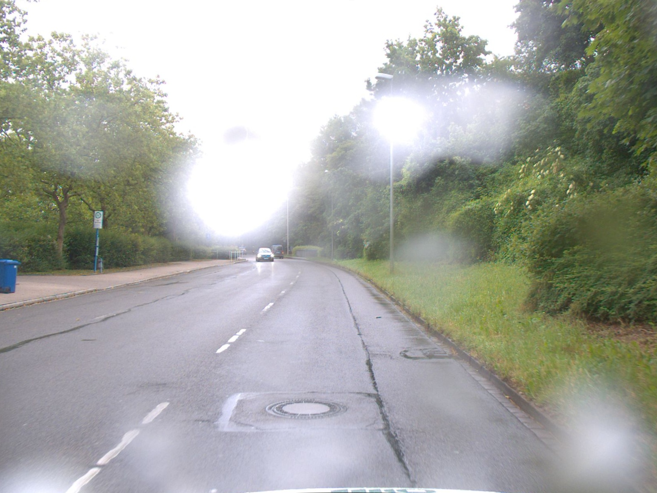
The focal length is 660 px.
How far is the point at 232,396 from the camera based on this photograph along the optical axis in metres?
7.17

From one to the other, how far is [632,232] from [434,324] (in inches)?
154

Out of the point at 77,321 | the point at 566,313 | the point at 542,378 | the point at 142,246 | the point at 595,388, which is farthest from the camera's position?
the point at 142,246

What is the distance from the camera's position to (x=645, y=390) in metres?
5.43

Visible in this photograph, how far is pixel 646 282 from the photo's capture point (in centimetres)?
910

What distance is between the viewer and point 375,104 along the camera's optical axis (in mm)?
56171

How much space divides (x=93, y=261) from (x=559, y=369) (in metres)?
37.6

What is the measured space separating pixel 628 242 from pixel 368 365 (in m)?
4.59

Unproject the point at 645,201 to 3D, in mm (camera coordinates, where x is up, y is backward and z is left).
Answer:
(679, -10485, -5093)

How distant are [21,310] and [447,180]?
27.3 metres

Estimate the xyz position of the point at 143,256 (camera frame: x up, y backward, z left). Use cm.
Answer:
(-75, -5057, 1394)

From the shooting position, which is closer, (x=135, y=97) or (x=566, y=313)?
(x=566, y=313)

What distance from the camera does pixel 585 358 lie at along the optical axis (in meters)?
6.73

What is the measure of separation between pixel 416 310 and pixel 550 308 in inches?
157

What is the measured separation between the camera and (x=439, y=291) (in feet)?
57.7

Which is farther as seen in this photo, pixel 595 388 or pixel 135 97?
pixel 135 97

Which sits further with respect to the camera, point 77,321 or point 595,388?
point 77,321

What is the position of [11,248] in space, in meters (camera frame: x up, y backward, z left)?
(-0.09, -33.75, 15.89)

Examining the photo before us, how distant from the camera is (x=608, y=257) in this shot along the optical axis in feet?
33.2

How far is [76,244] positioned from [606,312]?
35.4 meters

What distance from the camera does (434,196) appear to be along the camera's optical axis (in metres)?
40.1

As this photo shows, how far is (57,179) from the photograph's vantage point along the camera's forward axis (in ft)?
132

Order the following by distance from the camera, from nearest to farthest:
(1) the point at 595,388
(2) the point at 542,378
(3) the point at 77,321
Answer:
(1) the point at 595,388
(2) the point at 542,378
(3) the point at 77,321
